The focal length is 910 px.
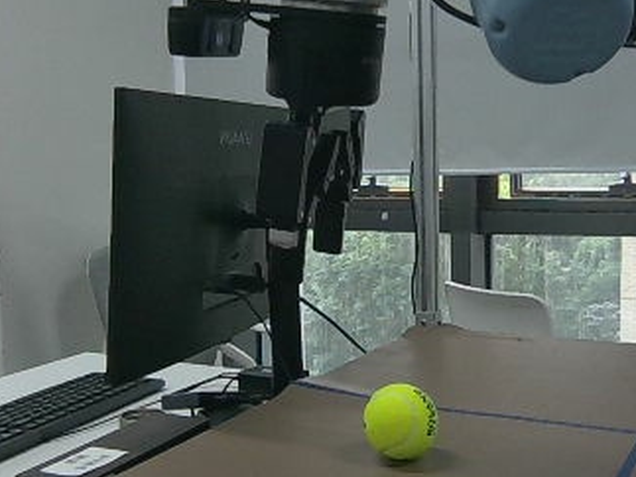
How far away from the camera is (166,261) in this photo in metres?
1.045

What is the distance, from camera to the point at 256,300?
4.195 feet

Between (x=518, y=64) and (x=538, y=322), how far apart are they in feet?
5.311

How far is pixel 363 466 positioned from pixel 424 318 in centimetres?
61.2

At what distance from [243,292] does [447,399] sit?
1.139 feet

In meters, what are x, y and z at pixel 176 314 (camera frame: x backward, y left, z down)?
(-1.077, 0.165, 0.089)

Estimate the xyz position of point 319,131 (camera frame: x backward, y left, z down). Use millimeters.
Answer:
(-570, -1, -67)

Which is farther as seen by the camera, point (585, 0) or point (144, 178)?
point (144, 178)

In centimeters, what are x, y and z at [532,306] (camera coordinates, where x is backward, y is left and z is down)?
(-201.7, -47.8, 15.2)

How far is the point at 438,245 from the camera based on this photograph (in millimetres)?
1394

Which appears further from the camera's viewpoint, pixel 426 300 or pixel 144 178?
pixel 426 300

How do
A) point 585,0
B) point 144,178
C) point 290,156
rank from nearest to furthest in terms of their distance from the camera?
point 585,0
point 290,156
point 144,178

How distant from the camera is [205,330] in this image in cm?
114.7

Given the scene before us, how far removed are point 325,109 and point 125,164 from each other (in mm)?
448

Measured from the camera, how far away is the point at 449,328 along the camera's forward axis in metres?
1.368

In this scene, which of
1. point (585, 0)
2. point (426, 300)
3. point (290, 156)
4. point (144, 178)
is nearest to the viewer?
point (585, 0)

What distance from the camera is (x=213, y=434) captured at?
904 millimetres

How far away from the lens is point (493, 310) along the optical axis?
2.074m

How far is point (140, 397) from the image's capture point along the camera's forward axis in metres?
1.389

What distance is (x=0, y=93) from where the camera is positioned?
2.230 m

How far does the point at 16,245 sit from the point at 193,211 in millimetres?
1319

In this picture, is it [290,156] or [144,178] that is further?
[144,178]

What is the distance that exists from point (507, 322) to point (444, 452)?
1263 mm
